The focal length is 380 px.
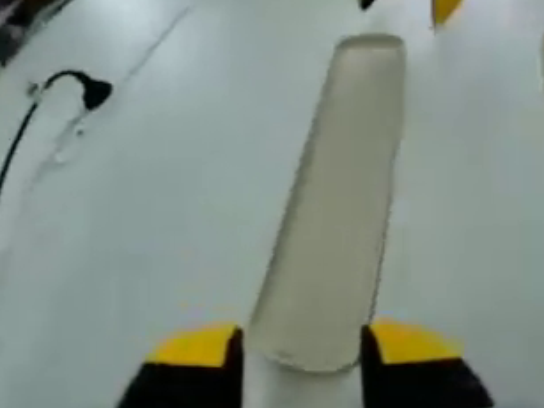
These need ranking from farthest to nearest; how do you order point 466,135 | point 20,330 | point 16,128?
point 16,128
point 20,330
point 466,135

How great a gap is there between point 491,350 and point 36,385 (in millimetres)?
275

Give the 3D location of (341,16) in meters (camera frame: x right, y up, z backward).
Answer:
(0.062, 0.171, -0.305)

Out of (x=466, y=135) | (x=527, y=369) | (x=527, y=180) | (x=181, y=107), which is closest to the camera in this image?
(x=527, y=369)

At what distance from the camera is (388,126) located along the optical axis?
0.715 feet

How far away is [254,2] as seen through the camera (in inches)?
14.94

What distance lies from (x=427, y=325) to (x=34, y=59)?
0.804 meters

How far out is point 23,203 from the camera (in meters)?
0.316

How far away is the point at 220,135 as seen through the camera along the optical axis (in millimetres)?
265

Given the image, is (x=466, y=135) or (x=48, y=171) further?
(x=48, y=171)

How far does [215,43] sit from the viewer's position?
34.8 centimetres

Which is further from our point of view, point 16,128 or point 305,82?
point 16,128

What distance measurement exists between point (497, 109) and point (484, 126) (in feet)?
0.062

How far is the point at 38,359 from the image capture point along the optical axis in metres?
0.209

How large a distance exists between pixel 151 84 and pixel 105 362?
0.263m

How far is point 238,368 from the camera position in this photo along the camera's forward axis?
0.105 m

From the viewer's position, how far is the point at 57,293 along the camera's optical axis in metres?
0.235

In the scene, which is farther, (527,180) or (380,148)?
(380,148)

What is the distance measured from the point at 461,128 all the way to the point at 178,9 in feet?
1.344

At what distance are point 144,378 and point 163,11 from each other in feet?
1.653

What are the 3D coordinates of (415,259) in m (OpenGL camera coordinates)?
(0.069, -0.028, -0.169)

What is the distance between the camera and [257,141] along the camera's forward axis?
0.816 ft

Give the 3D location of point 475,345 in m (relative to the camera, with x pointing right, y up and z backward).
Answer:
(0.087, -0.065, -0.137)
